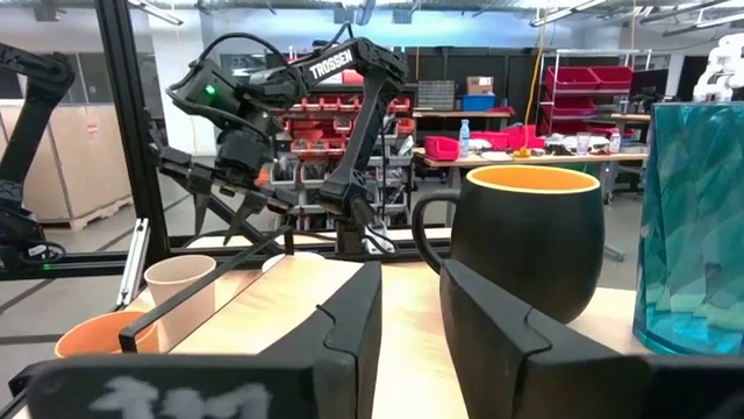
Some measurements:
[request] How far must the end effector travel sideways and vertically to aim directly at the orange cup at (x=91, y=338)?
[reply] Left by 11.4 inches, then down by 7.5 inches
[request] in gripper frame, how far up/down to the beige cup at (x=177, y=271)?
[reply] Down by 7.1 inches
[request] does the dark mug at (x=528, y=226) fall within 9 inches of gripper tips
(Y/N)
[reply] Y
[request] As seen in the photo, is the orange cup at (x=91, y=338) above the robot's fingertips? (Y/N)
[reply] N
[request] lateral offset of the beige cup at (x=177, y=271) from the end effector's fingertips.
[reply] Left by 10.2 inches
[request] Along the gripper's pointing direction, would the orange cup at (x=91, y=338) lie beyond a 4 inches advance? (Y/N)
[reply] Y
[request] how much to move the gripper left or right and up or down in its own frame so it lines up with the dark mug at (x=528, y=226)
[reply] Right by 3.2 inches, then down by 1.3 inches
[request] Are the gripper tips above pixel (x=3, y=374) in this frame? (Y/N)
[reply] Y
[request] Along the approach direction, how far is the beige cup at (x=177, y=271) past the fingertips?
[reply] 12.5 inches
